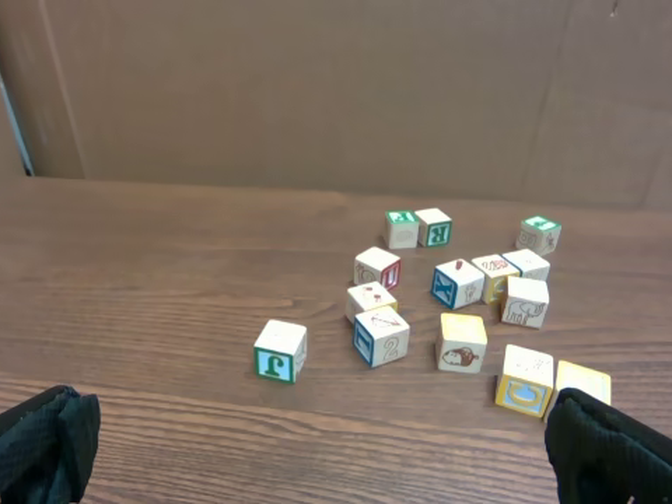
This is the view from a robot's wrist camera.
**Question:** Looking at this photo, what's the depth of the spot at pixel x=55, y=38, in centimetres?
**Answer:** 60.5 cm

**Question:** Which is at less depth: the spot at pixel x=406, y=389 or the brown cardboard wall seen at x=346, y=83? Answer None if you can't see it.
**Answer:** the spot at pixel x=406, y=389

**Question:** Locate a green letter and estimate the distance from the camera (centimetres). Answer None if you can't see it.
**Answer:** x=272, y=371, 32.1 cm

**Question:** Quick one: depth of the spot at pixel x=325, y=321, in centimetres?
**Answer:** 38.5 cm

